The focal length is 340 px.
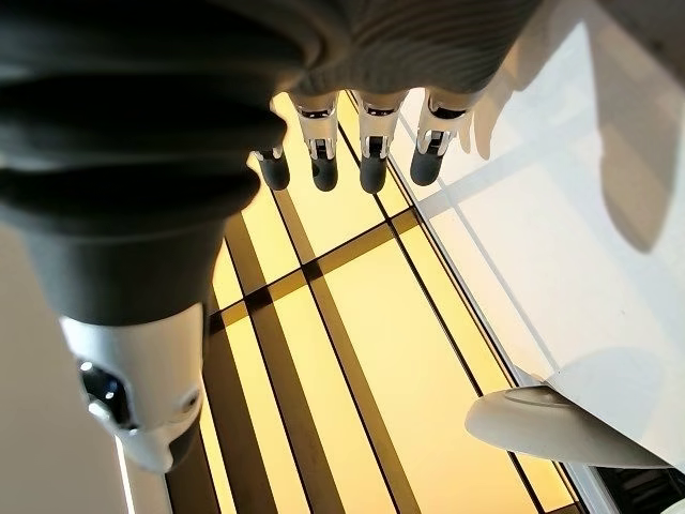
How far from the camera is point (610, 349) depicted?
0.531 ft

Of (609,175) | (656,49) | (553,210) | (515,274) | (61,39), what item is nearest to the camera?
(61,39)

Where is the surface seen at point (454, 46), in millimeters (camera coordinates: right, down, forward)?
(28, -49, 73)

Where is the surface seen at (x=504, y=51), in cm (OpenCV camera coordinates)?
(4.1, -5.0, 7.7)

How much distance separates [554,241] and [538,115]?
0.064 meters

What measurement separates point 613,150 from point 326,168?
116 mm

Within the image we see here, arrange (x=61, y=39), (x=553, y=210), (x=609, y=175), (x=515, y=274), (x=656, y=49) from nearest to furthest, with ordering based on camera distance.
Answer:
(x=61, y=39) < (x=656, y=49) < (x=609, y=175) < (x=553, y=210) < (x=515, y=274)

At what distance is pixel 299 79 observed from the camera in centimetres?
6.5

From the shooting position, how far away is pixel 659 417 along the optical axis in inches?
5.76

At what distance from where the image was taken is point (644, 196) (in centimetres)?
9.4

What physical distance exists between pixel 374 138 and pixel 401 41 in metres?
0.086

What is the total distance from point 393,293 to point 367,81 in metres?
0.852

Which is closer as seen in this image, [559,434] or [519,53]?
[519,53]

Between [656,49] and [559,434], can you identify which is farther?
[559,434]

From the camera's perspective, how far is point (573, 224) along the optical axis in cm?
13.6

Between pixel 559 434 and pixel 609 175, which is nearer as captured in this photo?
pixel 609 175

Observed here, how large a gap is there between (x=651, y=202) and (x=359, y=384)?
0.865 m

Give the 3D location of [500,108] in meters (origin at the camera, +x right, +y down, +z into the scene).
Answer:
(0.074, -0.070, 0.144)

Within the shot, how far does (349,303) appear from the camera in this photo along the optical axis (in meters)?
0.936

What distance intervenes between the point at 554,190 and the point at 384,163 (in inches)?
3.01

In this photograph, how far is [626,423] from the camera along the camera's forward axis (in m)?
0.184

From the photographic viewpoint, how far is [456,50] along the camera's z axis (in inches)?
2.91

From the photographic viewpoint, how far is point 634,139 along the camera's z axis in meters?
0.088
